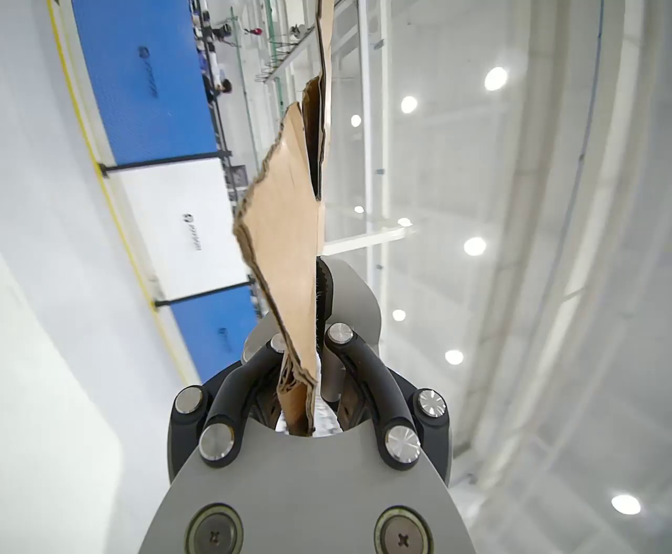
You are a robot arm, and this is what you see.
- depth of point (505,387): 143 in
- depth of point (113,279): 80 in
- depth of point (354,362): 3 in
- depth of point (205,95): 88 in
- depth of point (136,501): 64 in
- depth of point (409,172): 147 in
